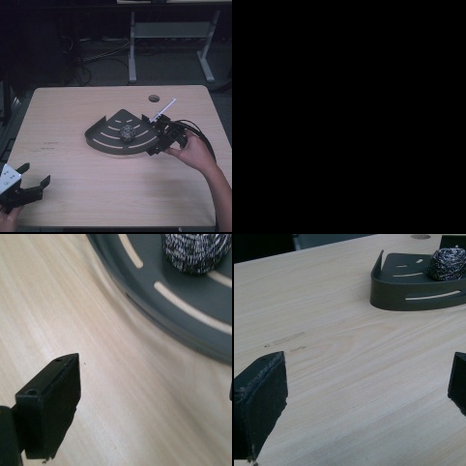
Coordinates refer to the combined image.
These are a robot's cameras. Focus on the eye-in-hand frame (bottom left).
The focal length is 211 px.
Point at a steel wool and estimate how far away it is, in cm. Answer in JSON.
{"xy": [197, 251], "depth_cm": 16.6}
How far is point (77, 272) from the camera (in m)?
0.214
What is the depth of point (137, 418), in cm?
18.5
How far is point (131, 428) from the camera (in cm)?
18.5
